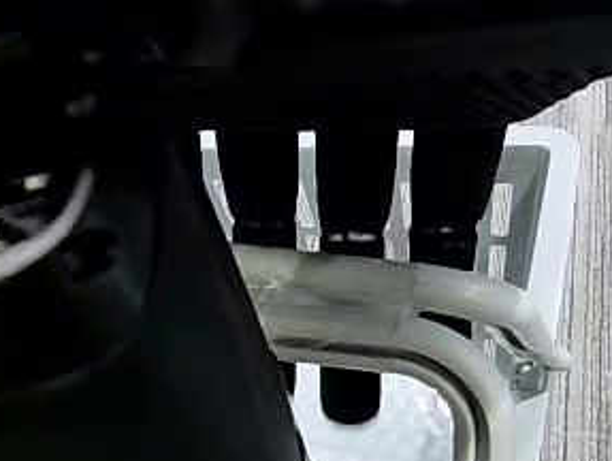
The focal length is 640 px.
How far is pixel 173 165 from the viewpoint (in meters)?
0.064

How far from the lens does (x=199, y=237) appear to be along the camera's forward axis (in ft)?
0.219

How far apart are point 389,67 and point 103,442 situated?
0.149 feet

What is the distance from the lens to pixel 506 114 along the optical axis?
0.079 meters

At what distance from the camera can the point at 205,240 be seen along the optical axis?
0.068 meters

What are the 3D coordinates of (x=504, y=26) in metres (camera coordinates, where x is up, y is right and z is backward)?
(0.017, 0.017, -0.059)

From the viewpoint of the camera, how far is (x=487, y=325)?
14.6 centimetres

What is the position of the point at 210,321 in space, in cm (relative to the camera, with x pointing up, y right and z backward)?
(-1.0, -1.0, -6.7)

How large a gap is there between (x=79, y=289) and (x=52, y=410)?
0.041 feet

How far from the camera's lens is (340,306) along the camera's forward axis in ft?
0.428

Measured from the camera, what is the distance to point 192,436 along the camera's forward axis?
6.6cm

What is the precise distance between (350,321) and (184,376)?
68mm

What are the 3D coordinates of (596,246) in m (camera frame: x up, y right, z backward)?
(-0.020, 0.345, -0.768)

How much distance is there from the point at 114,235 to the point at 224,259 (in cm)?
1.6

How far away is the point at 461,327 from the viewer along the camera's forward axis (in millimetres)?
137

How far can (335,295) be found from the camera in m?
0.131

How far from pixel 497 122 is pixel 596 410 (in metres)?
0.658
